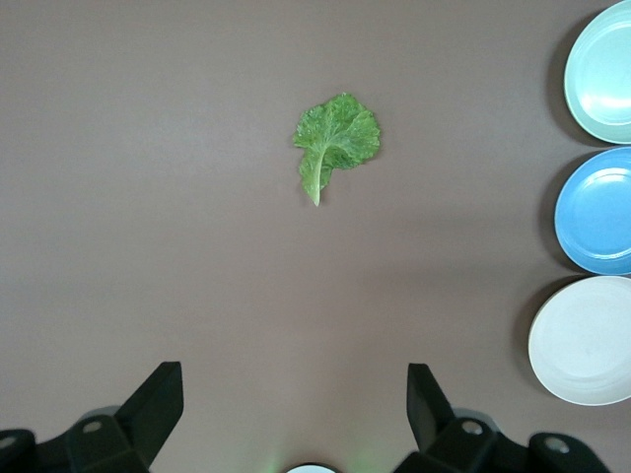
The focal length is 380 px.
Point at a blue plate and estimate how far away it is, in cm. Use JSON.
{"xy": [595, 209], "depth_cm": 59.0}
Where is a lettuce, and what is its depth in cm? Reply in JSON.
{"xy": [340, 134], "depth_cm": 58.6}
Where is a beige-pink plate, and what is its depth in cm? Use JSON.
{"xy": [584, 340], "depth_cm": 62.9}
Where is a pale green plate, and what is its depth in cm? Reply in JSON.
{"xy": [601, 70], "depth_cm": 55.2}
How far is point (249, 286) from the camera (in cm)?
64.6
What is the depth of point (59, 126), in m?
0.611
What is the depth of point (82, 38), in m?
0.586
